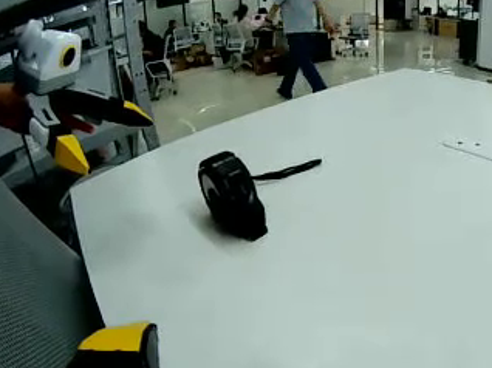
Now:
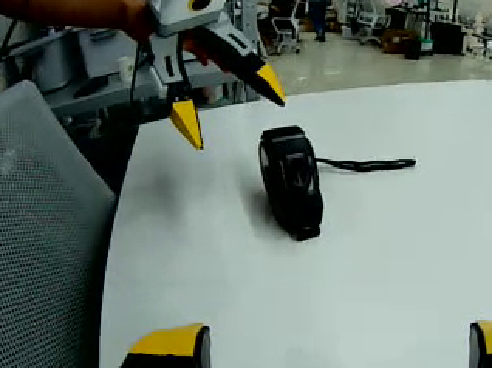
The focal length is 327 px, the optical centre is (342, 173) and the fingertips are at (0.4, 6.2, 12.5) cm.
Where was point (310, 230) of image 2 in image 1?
[259, 230]
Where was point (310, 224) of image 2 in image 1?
[258, 226]
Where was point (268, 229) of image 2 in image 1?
[224, 239]
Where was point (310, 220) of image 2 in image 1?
[257, 223]
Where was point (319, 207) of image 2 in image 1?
[262, 211]
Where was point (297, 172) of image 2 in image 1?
[240, 185]
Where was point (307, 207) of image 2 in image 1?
[251, 215]
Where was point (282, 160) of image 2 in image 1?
[226, 178]
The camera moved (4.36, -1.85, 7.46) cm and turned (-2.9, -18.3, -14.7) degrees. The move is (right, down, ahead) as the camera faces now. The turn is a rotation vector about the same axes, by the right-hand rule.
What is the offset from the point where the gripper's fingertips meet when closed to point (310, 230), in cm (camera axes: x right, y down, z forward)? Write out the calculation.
Match in image 1: (259, 230)
Lens distortion: small
Corrected for the turn = (259, 230) rotated by (2.9, 18.3, 14.7) degrees = (355, 203)
Disparity in x = 355 - 310 = 45 px
Pixels from centre = 355 - 342 = 13 px
Depth = (focal length * move right - pixels from centre * move ahead) / disparity = (327 * 4.36 - 13 * 7.46) / 45 = (1425.72 - 96.98) / 45 = 1328.74 / 45 = 29.5 cm
Right of the camera = (x - centre x) * depth / focal length = (310 - 342) * 29.5 / 327 = -2.9 cm
Down from the camera = (y - centre y) * depth / focal length = (230 - 173) * 29.5 / 327 = 5.1 cm
Offset = (right, down, depth) - fingertips = (-2.9, 5.1, 29.5) - (0.4, 6.2, 12.5) = (-3.3, -1.1, 17.0) cm
Between the fingers? no
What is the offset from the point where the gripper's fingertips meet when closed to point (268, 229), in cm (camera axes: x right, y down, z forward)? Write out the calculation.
Match in image 1: (224, 239)
Lens distortion: too large to triangulate
Depth by eye ~ 31.5 cm
Right of the camera ~ -7.4 cm
Down from the camera ~ 5.6 cm
Offset = (right, down, depth) - fingertips = (-7.4, 5.6, 31.5) - (0.4, 6.2, 12.5) = (-7.8, -0.6, 19.0) cm
Between the fingers? no
